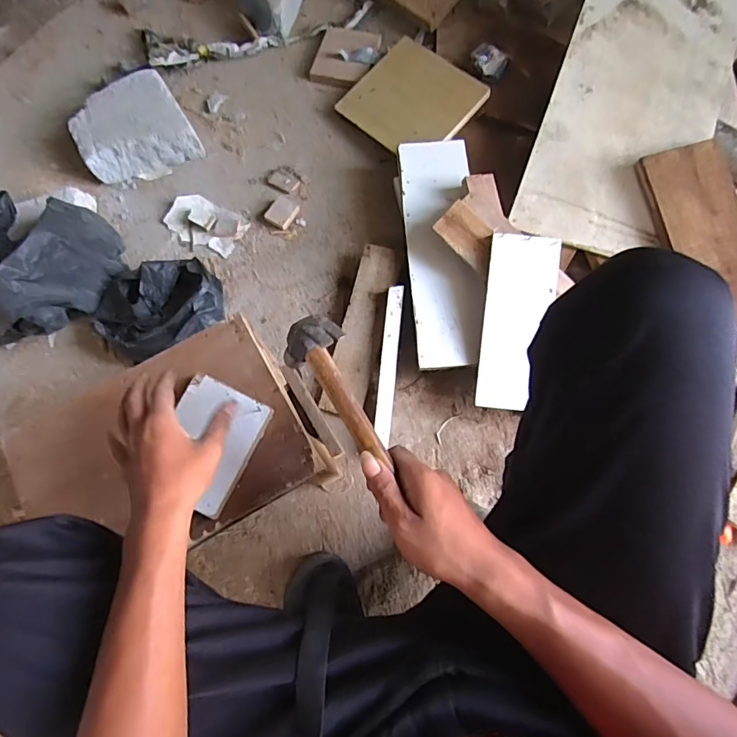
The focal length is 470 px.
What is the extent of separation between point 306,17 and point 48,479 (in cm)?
100.7

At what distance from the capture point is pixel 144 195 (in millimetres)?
897

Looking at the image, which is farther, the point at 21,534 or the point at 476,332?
the point at 476,332

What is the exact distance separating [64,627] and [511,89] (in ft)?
3.265

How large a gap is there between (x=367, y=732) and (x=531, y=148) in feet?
2.703

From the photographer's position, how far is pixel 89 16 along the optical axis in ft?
3.350

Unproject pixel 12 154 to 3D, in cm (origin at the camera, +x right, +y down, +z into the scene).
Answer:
(-71.5, -43.1, 94.4)

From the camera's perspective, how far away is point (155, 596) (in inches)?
13.78

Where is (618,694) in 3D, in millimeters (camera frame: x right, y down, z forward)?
(171, 224, 322)

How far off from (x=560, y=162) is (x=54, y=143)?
979 millimetres

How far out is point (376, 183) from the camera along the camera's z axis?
34.15 inches

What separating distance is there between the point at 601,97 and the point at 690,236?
0.274 meters

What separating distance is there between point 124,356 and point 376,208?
51.2cm

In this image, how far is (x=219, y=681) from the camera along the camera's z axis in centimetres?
37.5

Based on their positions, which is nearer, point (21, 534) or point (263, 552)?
point (21, 534)

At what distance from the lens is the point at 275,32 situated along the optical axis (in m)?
0.951

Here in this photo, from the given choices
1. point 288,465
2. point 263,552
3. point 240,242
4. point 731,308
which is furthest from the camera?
point 240,242

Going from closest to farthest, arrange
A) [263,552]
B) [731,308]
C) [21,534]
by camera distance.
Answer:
1. [731,308]
2. [21,534]
3. [263,552]

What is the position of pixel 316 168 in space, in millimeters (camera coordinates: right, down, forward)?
(-100, -379, 893)

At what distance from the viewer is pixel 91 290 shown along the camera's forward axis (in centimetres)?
76.6

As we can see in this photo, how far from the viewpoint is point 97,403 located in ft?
1.841

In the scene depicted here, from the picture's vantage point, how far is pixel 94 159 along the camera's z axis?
0.866m

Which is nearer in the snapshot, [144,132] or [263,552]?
[263,552]
